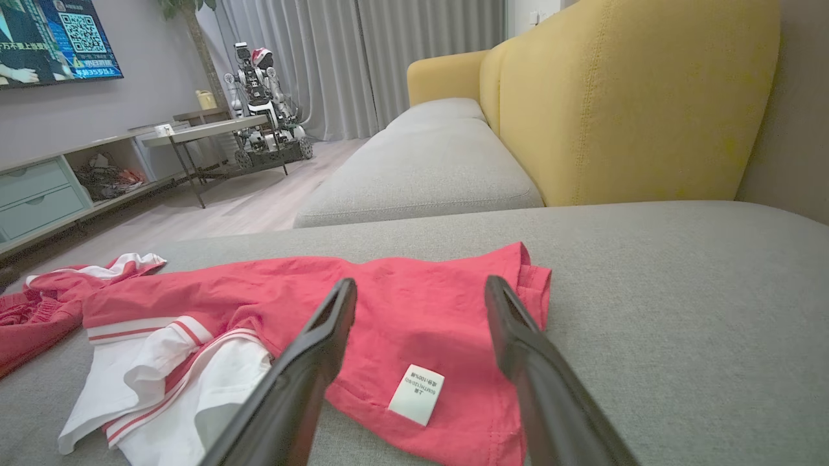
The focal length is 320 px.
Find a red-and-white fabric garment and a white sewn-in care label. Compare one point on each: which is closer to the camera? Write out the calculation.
Red-and-white fabric garment: at (414, 305), depth: about 24.7 cm
White sewn-in care label: at (416, 393), depth: about 20.0 cm
Compare the depths: 20.0 < 24.7
Closer to the camera: white sewn-in care label
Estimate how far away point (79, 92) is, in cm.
201.9
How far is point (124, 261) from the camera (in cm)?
45.8
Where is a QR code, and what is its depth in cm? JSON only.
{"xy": [86, 27], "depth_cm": 201.6}
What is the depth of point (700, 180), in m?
0.526
